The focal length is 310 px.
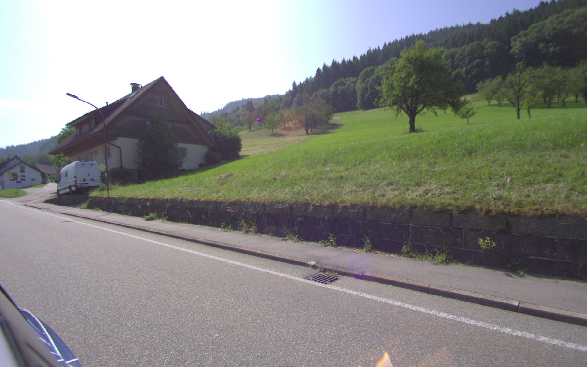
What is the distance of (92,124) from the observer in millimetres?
31517

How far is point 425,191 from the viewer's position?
6.04 m

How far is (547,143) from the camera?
605cm

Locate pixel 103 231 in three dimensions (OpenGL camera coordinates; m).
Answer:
(-6.78, -1.74, -11.17)

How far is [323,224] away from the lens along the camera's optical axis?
7.19m

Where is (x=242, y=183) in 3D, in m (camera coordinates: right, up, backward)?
(-1.62, -0.04, -10.73)

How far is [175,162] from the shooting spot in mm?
31143

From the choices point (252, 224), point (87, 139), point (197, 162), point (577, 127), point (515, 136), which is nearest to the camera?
point (577, 127)

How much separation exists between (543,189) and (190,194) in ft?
35.5

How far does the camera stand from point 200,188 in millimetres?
12262

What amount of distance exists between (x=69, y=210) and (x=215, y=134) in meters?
21.9

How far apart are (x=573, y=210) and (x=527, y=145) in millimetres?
2357

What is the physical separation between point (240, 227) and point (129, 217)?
8.56 m

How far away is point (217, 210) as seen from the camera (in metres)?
10.3

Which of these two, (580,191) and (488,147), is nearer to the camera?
(580,191)

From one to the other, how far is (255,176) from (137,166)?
24937 mm

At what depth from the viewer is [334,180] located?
8.03 meters

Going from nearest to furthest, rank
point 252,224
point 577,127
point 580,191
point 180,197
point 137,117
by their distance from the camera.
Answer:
point 580,191 < point 577,127 < point 252,224 < point 180,197 < point 137,117

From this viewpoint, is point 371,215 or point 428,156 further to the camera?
point 428,156

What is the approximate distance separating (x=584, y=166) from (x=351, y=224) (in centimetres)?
403

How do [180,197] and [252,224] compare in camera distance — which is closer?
[252,224]

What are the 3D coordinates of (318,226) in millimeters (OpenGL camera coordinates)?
(714, -1027, -7312)

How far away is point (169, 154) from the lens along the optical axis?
30786 millimetres
